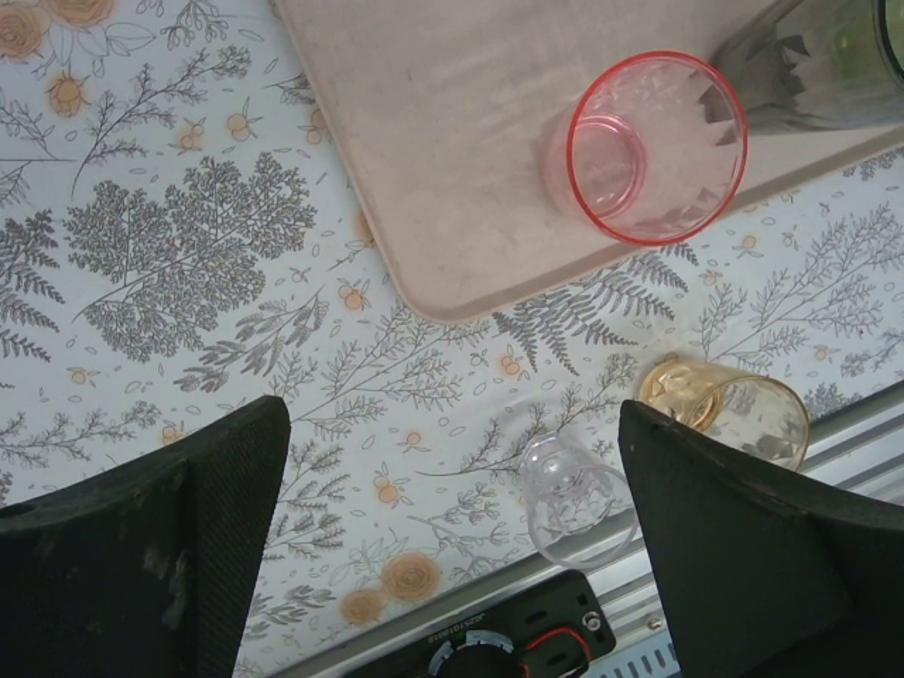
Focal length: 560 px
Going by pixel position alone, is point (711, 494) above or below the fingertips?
In the picture, point (711, 494) is below the fingertips.
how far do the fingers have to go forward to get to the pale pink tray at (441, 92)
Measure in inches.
The forward offset of the pale pink tray at (441, 92) from the gripper's fingertips along the gripper's axis is 9.1 inches.
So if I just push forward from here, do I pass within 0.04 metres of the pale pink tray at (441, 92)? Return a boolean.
true
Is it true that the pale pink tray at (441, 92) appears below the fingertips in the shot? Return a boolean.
False.
